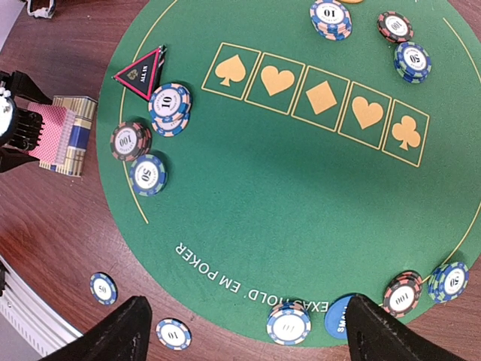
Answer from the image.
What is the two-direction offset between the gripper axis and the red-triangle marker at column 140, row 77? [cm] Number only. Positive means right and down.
-10.9, -8.9
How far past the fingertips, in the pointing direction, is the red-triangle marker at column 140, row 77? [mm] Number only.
195
